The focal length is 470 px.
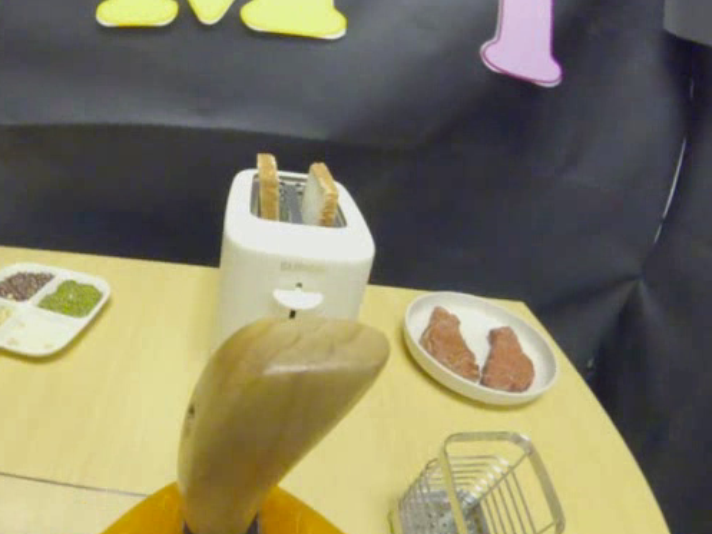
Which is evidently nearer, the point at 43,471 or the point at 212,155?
the point at 43,471

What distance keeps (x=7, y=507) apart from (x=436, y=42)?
0.805 m

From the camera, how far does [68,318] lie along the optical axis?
0.403 meters

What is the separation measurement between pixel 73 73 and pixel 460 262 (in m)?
0.720

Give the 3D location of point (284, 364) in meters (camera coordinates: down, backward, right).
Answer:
(0.019, -0.079, -0.012)

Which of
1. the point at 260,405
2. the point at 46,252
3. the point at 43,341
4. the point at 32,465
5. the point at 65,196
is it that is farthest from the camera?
the point at 65,196

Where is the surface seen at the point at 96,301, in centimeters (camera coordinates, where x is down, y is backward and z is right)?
(4.0, -44.3, -27.9)

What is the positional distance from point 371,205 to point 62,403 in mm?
558

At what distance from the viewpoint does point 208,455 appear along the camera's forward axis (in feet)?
0.266

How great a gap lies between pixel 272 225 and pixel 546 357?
1.268 feet

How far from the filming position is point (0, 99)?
0.493m

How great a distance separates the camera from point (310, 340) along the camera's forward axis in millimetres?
85

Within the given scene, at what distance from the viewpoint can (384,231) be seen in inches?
30.09

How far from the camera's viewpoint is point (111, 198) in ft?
2.015

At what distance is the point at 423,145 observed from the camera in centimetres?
71.7

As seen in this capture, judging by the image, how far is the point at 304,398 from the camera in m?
0.080

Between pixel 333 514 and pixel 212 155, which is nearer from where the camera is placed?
pixel 333 514

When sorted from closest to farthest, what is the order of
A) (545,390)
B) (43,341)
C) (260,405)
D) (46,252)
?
(260,405), (43,341), (545,390), (46,252)

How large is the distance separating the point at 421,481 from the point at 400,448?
3.93 inches

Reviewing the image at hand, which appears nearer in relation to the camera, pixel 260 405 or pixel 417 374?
pixel 260 405

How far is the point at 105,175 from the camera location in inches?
23.50

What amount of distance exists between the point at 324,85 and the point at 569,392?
571mm

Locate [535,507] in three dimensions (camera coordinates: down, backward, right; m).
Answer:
(0.228, -0.341, 0.180)
